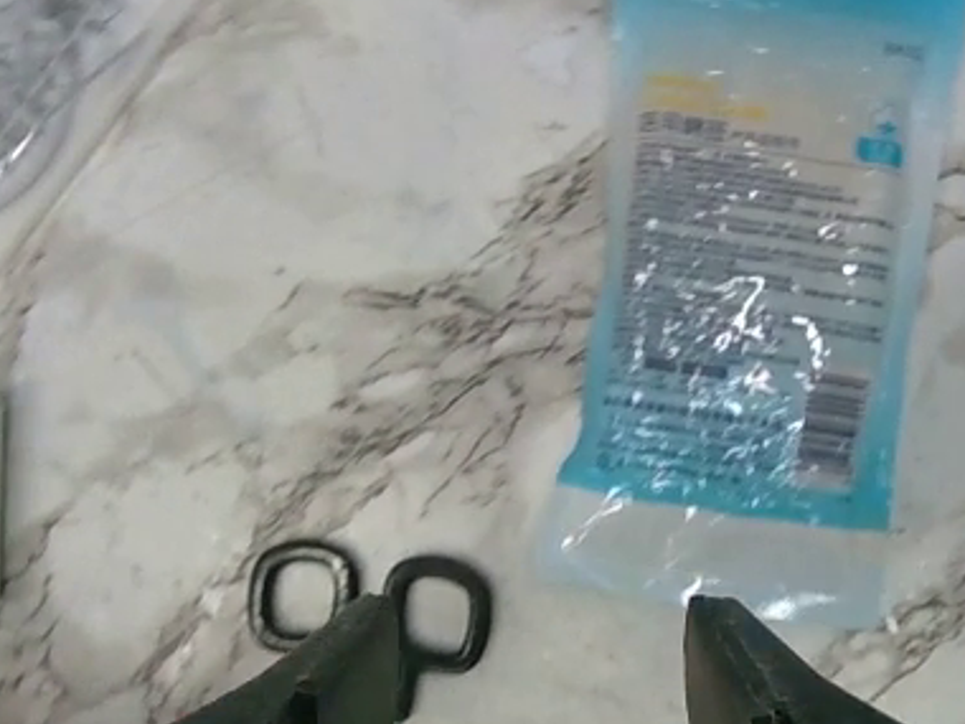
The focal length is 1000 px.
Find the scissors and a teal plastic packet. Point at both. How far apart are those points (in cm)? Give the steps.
Scissors: pixel (336, 562), depth ~ 27.7 cm
Teal plastic packet: pixel (780, 92), depth ~ 25.9 cm
Gap in the image plane ~ 17.2 cm
Depth gap = 27.7 - 25.9 = 1.8 cm
Total distance = sqrt(gap in the image plane**2 + depth gap**2) = sqrt(17.2**2 + 1.8**2) = 17.3 cm
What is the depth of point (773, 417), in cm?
25.9
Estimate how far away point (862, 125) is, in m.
0.26
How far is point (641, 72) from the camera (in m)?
0.26
